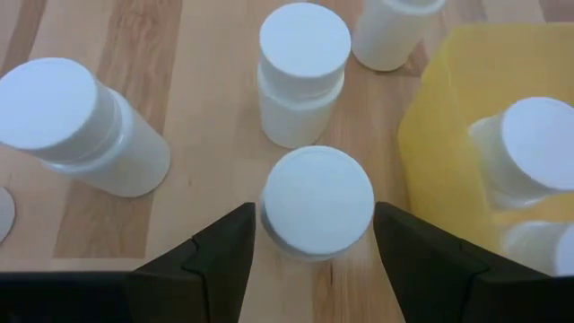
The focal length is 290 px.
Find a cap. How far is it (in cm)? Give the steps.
Location: (303, 34)
Opposite edges: (261, 50), (349, 50)
Apparent span = 349 - 261 = 88 px
Physical span: about 3.3 cm
Distance = focal length * physical span / apparent span = 290 * 3.3 / 88 = 10.9 cm
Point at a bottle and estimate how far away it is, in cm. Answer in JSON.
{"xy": [70, 122], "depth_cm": 9.7}
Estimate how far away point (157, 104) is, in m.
0.177
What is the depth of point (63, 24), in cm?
19.3
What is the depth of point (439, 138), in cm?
12.3
